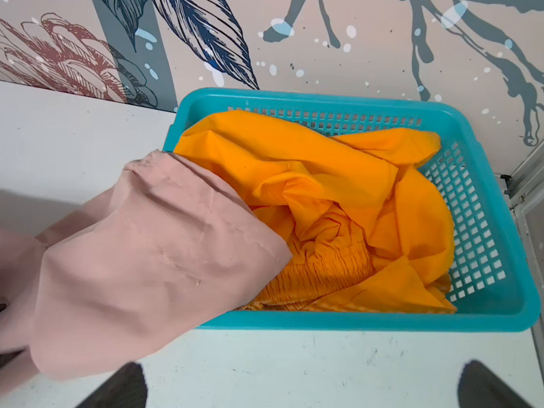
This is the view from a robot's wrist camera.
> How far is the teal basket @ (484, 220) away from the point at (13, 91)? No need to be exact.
0.69 m
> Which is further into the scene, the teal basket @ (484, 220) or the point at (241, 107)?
the point at (241, 107)
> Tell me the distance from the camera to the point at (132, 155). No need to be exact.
0.47 m
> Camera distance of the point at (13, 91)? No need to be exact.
0.54 m
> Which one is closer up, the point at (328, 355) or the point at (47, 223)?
the point at (328, 355)
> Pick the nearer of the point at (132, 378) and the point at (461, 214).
the point at (132, 378)
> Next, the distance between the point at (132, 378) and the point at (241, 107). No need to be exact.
0.34 m
